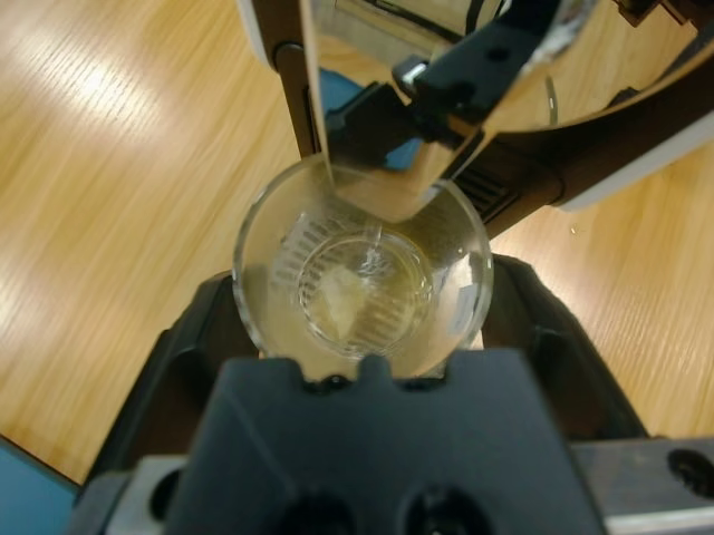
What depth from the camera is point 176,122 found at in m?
0.20

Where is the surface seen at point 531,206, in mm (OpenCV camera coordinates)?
(49, -24, 97)

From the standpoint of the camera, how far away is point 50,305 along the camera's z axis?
18.3 cm

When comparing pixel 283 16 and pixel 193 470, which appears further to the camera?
pixel 283 16

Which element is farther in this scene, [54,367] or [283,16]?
[54,367]

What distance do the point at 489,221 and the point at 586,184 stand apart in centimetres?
3.4

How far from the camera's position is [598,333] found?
0.21 metres

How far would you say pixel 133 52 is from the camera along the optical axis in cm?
21.0

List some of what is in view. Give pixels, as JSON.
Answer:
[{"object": "clear glass cup", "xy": [362, 272]}, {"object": "chrome spout", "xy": [379, 168]}]

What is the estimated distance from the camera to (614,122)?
0.208 ft

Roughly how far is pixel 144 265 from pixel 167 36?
0.15 meters

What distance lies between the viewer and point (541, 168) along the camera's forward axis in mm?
83

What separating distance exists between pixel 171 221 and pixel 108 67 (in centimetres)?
11.4

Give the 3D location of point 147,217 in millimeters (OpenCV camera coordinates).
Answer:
(-128, -42, 195)

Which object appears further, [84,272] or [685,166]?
[685,166]

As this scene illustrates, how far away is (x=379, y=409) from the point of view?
5.0 cm

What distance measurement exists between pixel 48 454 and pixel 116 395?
0.05m

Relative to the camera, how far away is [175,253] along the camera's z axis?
0.19 m
